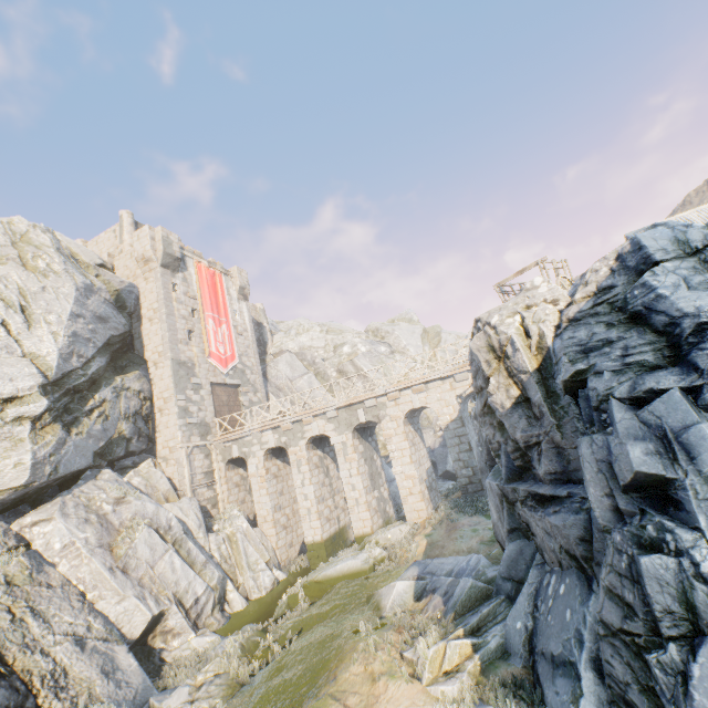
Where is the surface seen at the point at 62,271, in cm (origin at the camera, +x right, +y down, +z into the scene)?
(-1483, -419, 1802)

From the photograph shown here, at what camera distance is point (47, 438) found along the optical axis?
46.5 feet

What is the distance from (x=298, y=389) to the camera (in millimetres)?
33938

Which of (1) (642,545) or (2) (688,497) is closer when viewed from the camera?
(2) (688,497)

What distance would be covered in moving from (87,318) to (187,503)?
35.9 ft

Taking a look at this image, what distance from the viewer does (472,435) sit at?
63.2ft

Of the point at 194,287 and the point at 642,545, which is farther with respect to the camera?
the point at 194,287

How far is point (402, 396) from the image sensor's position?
18625 millimetres

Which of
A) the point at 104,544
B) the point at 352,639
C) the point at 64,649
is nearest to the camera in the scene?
the point at 352,639

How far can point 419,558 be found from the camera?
1323 centimetres

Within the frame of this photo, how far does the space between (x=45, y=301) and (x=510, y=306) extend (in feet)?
65.4

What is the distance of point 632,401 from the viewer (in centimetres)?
548

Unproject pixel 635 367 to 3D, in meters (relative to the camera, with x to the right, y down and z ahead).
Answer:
(4.55, 0.22, 5.72)

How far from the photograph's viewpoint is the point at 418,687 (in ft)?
23.5

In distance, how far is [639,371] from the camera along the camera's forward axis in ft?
18.5

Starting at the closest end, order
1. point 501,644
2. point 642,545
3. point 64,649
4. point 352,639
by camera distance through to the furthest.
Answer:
point 642,545
point 501,644
point 352,639
point 64,649

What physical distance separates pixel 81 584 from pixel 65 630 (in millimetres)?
1744

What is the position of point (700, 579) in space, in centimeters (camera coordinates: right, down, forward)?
(414, 269, 423)

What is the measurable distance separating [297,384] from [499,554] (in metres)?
25.4

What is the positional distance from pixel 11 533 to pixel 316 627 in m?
11.6

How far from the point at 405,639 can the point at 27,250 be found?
23.2 meters

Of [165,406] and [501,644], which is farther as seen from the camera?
[165,406]

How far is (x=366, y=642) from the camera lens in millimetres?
8539
